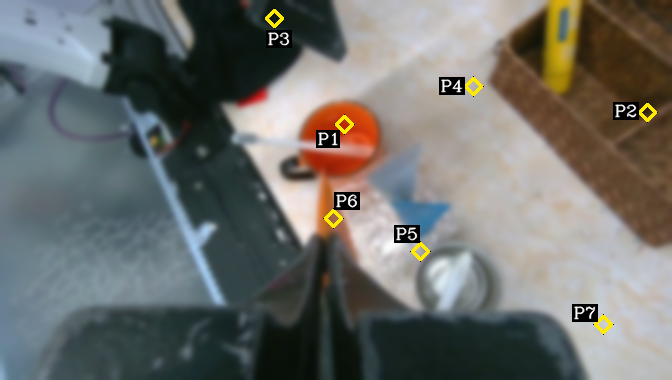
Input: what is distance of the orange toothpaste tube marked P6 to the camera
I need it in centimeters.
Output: 16.0 centimetres from the camera.
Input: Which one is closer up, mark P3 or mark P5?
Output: Mark P3 is closer.
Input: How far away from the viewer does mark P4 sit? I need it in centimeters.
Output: Depth: 43.4 centimetres.
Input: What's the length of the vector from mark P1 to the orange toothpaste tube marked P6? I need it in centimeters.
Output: Approximately 25.9 centimetres.
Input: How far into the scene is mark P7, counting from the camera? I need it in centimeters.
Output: Its depth is about 34.8 centimetres.
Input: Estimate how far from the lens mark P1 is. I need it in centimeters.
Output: Around 40.3 centimetres.
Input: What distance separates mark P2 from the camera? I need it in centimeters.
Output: About 36.7 centimetres.
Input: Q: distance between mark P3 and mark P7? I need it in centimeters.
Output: It comes to 42.8 centimetres.
